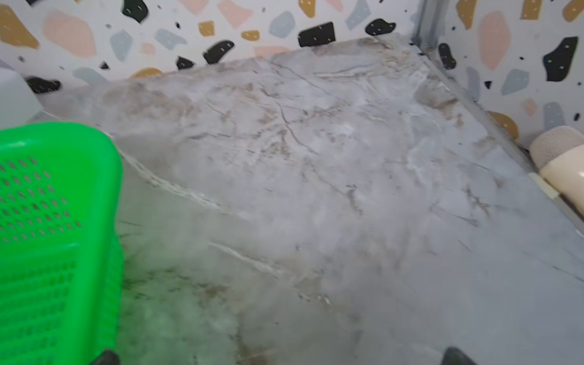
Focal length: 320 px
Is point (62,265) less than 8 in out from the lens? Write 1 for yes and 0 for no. 0
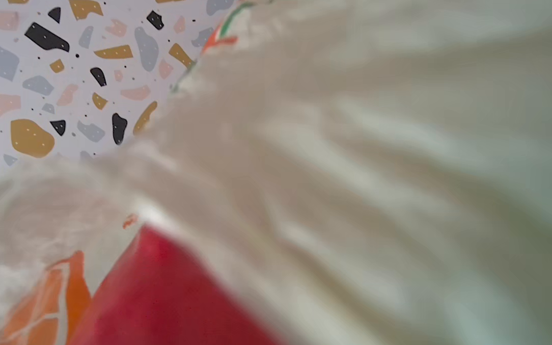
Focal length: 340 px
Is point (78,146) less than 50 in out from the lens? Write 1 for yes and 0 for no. 1
